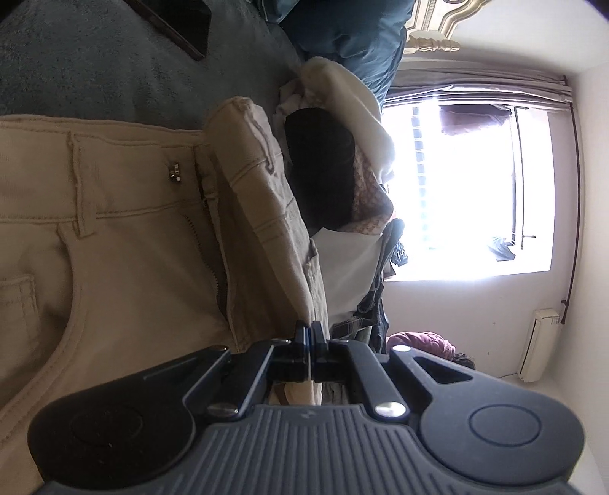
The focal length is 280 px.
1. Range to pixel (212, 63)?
0.194 meters.
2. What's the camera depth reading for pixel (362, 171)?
0.412 meters.
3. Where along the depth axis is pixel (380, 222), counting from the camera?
0.433 meters.
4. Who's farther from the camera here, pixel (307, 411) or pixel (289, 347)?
Pixel (289, 347).
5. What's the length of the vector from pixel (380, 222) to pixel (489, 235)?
2.414 meters.
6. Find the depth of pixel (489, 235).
2.258 meters.
